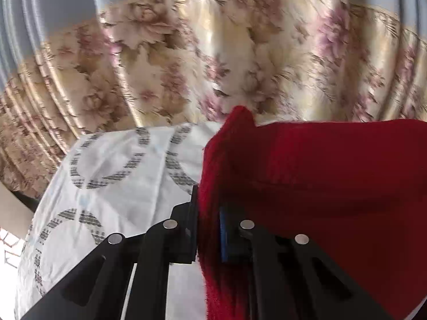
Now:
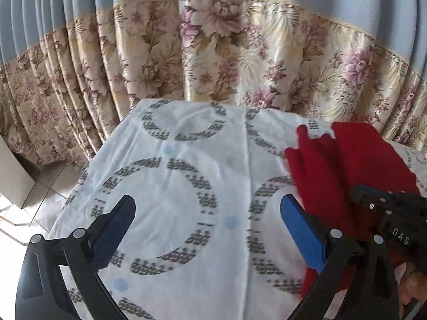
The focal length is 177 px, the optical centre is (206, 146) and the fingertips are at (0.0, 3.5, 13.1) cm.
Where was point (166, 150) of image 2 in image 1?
[80, 201]
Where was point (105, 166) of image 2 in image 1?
[42, 217]
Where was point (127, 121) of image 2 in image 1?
[62, 165]
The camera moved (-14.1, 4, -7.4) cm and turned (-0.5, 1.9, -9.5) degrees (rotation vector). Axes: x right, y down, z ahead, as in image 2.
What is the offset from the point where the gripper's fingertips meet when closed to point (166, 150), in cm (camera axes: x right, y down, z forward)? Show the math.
In image 1: (80, 201)
Lens distortion: too large to triangulate
Estimated depth ~ 27.4 cm
Right of the camera ~ -6.4 cm
Down from the camera ~ 0.6 cm
Offset = (right, down, depth) - fingertips = (-6.4, 0.6, 27.4) - (0.0, 3.5, 13.1) = (-6.4, -2.9, 14.3) cm
Between the fingers? no
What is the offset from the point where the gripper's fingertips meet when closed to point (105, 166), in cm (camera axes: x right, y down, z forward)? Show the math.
In image 1: (42, 217)
Lens distortion: too large to triangulate
Estimated depth ~ 25.0 cm
Right of the camera ~ -16.2 cm
Down from the camera ~ 3.2 cm
Offset = (right, down, depth) - fingertips = (-16.2, 3.2, 25.0) - (0.0, 3.5, 13.1) = (-16.2, -0.3, 11.9) cm
Between the fingers? no
